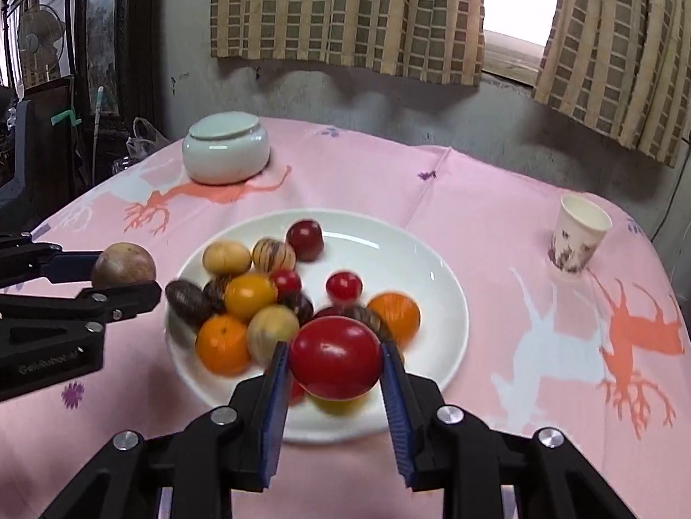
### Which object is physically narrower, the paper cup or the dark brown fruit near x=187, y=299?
The dark brown fruit.

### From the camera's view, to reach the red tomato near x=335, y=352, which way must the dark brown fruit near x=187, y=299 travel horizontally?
Right.

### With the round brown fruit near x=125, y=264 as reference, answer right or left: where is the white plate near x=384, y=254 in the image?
Right.

